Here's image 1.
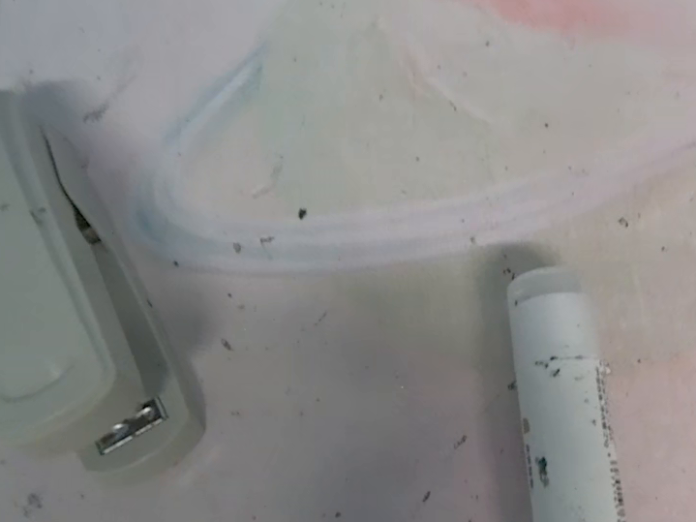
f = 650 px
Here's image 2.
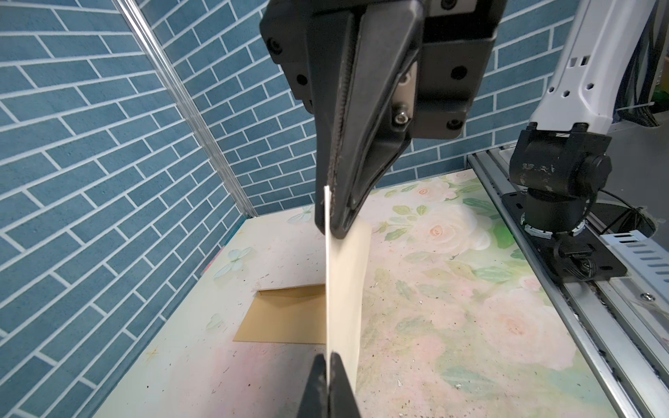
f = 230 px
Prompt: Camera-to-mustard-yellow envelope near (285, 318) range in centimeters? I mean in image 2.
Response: 42.1 cm.

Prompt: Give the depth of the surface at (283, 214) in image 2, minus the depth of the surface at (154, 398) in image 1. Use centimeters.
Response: 55.8 cm.

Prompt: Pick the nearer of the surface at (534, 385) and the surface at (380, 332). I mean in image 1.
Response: The surface at (534, 385).

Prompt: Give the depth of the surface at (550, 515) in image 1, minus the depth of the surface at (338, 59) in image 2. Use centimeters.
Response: 6.6 cm.

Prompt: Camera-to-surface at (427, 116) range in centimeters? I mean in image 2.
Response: 12.6 cm.

